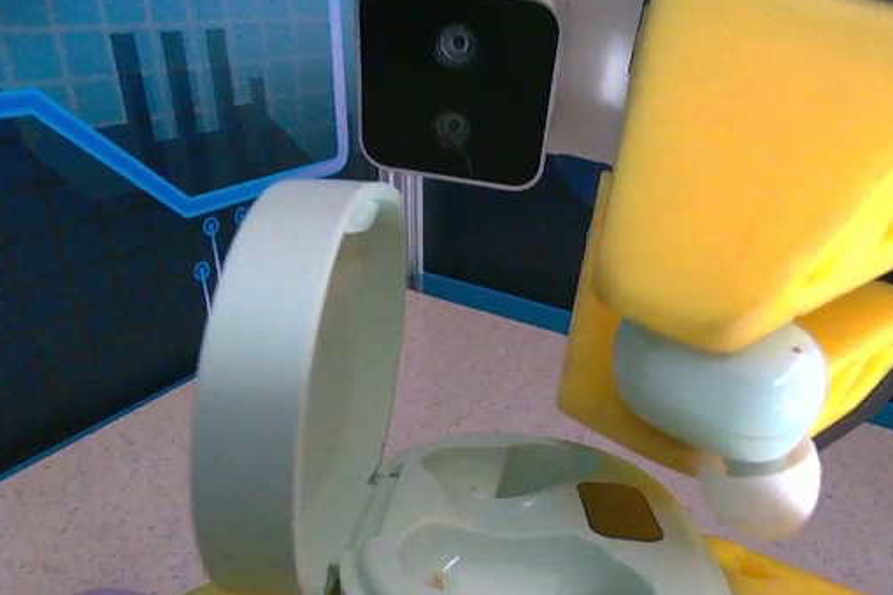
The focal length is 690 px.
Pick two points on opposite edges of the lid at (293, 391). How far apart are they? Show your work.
True size ≈ 3.6 cm
Edge pixels: (257, 593), (332, 180)
Apparent size = sqrt((332 - 257)^2 + (593 - 180)^2) = 420 px
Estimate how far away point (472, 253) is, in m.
0.857
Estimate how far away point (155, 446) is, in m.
0.544
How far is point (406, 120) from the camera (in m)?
0.146
